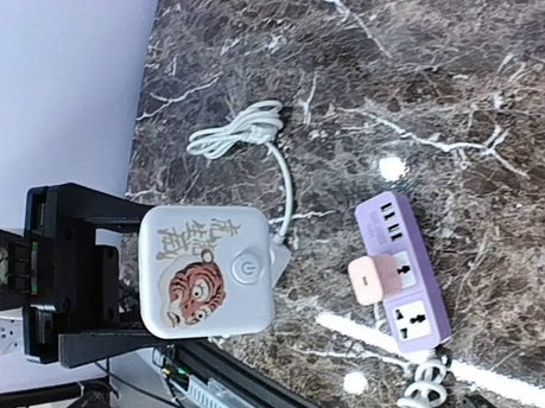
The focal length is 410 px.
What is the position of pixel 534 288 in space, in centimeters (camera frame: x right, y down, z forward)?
(23.4, 7.4, 30.6)

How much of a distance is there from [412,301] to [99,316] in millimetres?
274

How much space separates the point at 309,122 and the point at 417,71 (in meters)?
0.152

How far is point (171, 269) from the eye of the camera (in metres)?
0.163

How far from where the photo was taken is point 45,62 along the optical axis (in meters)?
0.715

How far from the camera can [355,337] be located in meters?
0.435

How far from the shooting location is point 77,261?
215 millimetres

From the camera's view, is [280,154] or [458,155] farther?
[280,154]

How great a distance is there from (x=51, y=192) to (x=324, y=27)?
1.328 feet

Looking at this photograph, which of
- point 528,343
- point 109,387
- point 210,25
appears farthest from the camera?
point 109,387

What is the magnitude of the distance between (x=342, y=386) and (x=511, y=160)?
312 millimetres

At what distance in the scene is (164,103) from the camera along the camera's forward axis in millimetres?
747

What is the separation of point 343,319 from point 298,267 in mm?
89

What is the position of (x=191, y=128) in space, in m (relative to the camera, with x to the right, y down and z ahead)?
(-0.137, -0.128, 0.675)

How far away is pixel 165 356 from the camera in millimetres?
698

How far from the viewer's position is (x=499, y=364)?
0.321m

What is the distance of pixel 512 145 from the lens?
0.327 m

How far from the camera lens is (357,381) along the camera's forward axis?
0.428 metres

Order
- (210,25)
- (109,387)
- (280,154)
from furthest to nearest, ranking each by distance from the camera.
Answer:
1. (109,387)
2. (210,25)
3. (280,154)

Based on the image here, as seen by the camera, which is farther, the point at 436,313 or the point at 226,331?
the point at 436,313

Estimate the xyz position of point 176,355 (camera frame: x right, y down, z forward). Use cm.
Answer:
(-17.4, 27.0, 68.2)

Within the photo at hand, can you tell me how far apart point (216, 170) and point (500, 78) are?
42.3 centimetres

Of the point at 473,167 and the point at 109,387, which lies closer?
the point at 473,167
